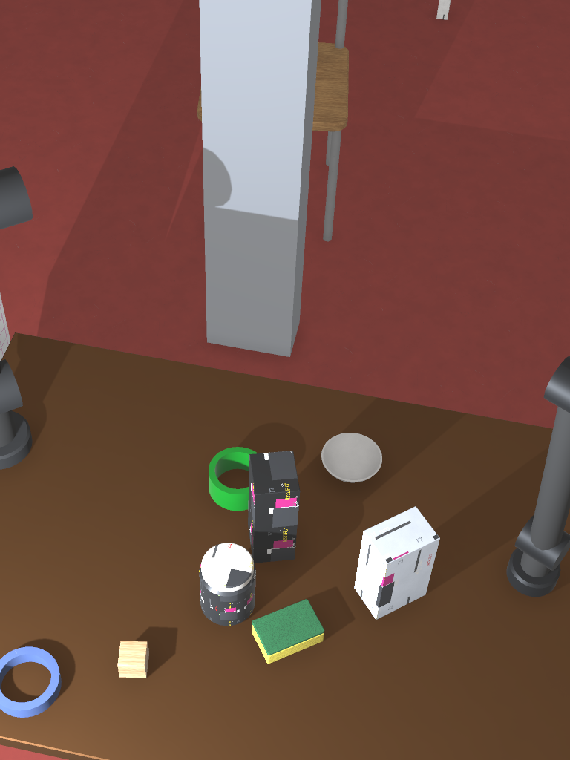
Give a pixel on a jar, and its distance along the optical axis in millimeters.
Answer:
(227, 584), 1677 millimeters

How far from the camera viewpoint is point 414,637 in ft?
5.774

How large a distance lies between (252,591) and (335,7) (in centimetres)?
335.3

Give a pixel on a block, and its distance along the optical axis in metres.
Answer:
(133, 659), 1.676 metres

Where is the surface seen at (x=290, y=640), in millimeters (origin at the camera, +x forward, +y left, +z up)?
(1713, -8, -392)

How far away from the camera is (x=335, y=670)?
172.0cm

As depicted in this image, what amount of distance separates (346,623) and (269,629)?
0.427 feet

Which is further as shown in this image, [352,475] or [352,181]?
[352,181]

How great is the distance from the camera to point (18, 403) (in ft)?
6.084

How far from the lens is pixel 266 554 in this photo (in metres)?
1.819

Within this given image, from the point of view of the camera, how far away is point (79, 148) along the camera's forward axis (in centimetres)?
390.9

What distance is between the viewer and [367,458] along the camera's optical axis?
6.474 feet

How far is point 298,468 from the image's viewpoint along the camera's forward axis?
1.962 meters

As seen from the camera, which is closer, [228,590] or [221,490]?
[228,590]

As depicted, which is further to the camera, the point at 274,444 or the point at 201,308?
the point at 201,308

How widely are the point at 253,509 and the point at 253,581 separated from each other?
0.110 meters

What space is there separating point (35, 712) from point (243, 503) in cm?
46.6

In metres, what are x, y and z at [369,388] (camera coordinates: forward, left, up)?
(3.253, -0.242, -0.024)

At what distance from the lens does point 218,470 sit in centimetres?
192.9
